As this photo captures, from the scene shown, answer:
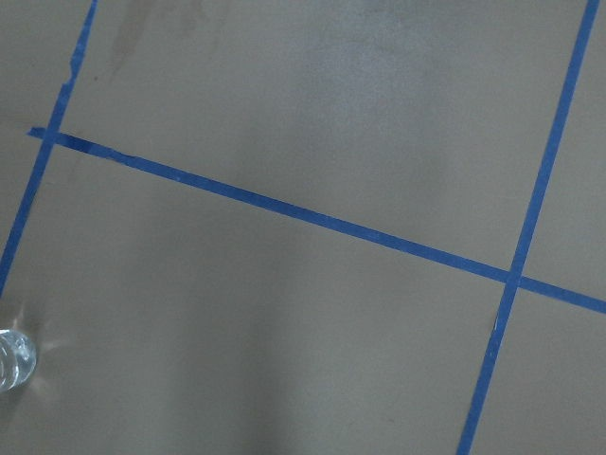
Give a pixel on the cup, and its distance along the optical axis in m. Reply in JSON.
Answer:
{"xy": [12, 360], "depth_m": 0.324}

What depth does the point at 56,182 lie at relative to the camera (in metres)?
0.362

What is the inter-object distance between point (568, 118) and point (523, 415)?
24.7 cm

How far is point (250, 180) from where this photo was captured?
362 mm

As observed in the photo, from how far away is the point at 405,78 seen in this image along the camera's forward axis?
1.202ft

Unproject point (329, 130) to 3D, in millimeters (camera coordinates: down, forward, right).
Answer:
(-80, 364, 21)

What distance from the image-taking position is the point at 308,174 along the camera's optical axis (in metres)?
0.362

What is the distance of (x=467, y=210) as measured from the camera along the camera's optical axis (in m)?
0.361

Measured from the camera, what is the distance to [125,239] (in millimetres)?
360

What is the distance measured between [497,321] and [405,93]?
0.203 metres

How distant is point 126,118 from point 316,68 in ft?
0.538

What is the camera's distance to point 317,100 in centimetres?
36.5

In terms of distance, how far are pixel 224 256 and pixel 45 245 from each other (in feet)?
0.483

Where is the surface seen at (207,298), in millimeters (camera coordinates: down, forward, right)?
(59, 358, -79)

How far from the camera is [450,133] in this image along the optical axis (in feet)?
1.195
